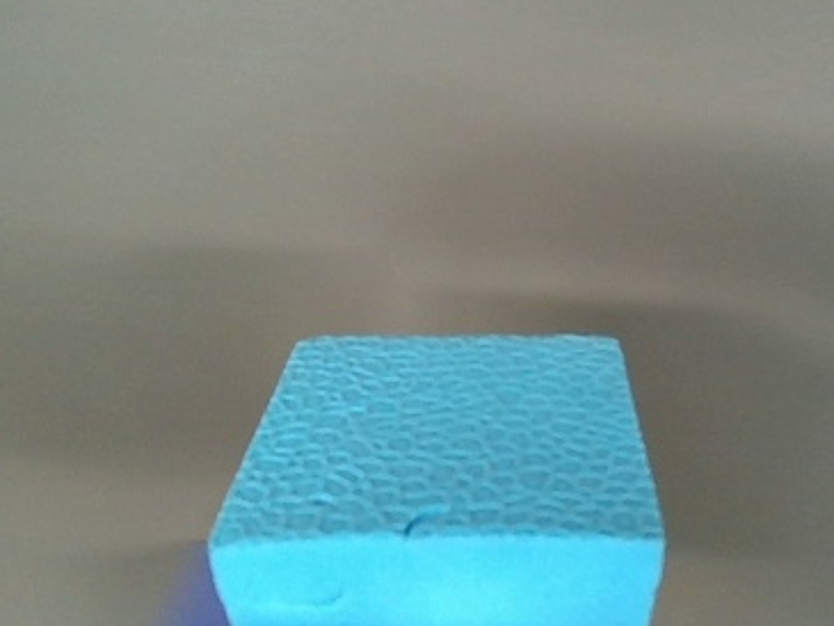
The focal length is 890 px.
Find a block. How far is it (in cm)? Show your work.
Position in the image: (437, 535)
Edge pixels: (223, 596), (657, 591)
Apparent size = sqrt((657 - 223)^2 + (596 - 591)^2) = 434 px
Physical size: about 5.7 cm
Depth = focal length * physical size / apparent size = 890 * 5.7 / 434 = 11.7 cm
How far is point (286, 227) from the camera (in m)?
0.26
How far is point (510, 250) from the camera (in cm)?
26.5
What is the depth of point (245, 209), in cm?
26.0
